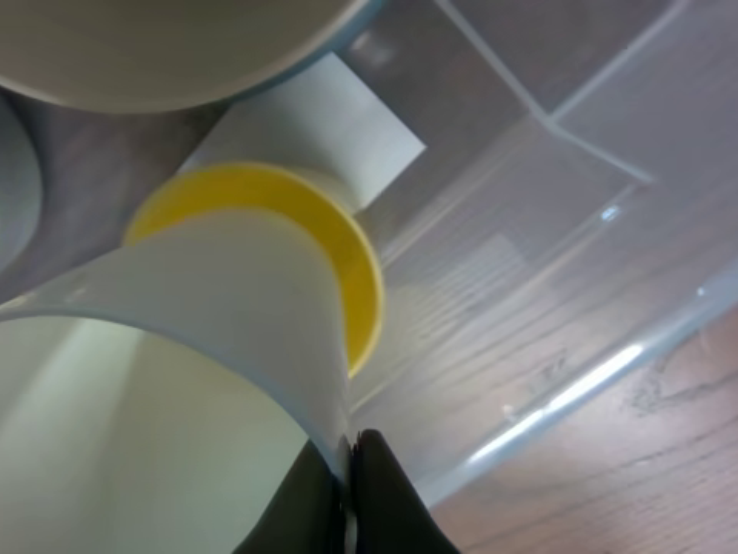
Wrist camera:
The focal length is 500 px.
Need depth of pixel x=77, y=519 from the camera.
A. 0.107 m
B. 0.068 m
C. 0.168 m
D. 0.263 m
A.
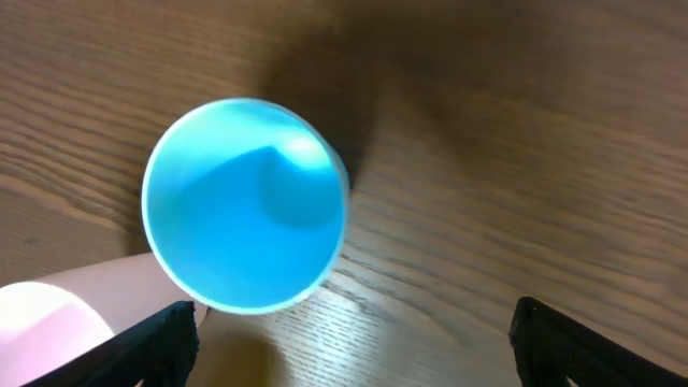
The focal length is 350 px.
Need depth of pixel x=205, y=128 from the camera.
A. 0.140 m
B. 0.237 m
A.
